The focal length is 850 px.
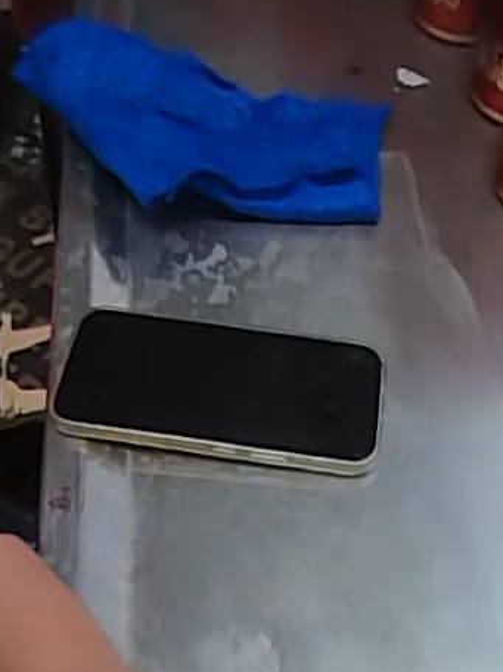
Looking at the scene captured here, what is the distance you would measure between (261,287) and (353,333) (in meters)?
0.058

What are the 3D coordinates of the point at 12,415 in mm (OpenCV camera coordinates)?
(-171, 57, 608)

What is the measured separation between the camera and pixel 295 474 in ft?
1.307

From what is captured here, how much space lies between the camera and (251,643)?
0.346m

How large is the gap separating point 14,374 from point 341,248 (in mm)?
273

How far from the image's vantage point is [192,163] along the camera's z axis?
0.475 meters

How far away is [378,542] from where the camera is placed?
37.0 cm

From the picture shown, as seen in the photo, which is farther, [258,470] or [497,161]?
[497,161]

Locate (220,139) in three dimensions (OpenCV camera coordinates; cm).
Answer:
(-1.7, -10.9, 48.6)

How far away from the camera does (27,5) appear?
0.904m

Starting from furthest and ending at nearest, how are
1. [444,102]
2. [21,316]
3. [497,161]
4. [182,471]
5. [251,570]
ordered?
1. [21,316]
2. [444,102]
3. [497,161]
4. [182,471]
5. [251,570]

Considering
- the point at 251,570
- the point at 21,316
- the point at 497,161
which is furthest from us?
the point at 21,316

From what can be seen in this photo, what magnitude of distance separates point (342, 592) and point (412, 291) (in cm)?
18.3

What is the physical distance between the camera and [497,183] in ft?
1.606

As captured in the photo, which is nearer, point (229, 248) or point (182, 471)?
point (182, 471)

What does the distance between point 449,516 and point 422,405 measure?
64 millimetres

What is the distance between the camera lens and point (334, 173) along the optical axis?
0.492 meters

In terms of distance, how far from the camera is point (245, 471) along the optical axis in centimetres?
40.1

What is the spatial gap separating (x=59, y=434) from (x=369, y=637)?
0.559ft

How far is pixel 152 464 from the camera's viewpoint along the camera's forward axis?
15.95 inches

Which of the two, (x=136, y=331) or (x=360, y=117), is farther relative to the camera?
(x=360, y=117)

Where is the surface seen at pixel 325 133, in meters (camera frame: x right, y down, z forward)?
(0.044, -0.119, 0.515)

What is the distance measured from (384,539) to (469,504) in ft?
0.140
